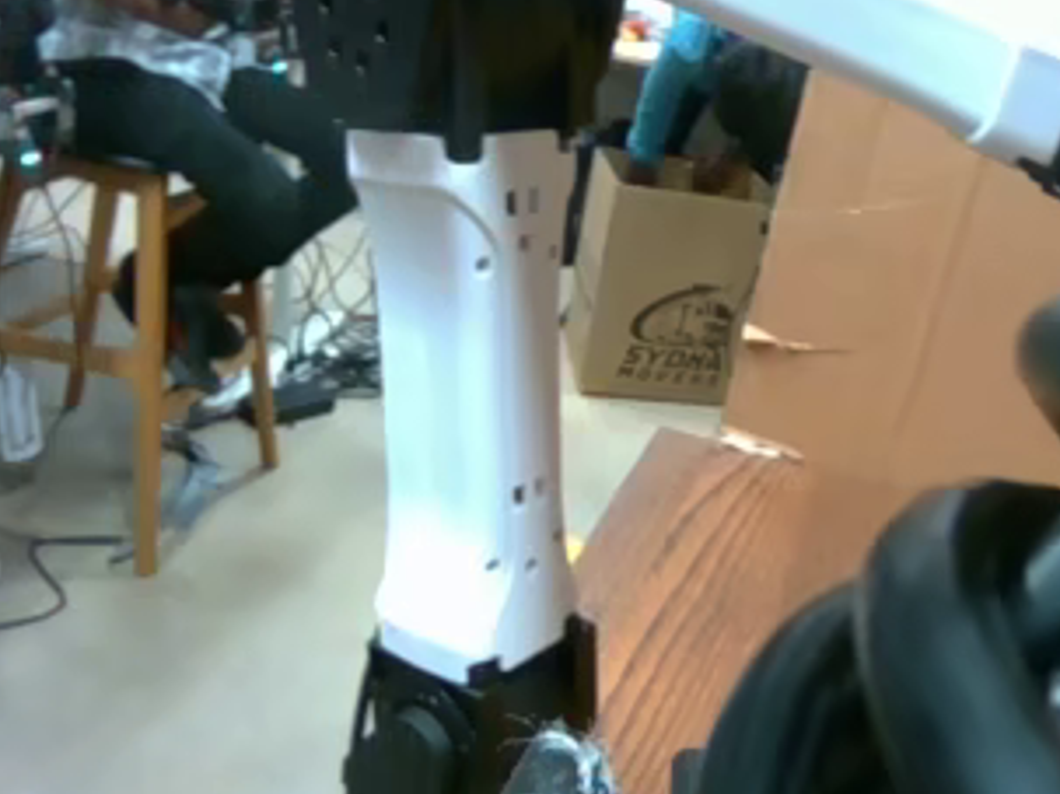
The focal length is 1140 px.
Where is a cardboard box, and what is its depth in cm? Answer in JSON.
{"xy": [669, 239], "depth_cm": 308.6}
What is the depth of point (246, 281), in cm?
216.9
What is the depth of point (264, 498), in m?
2.307
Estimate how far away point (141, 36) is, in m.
1.723
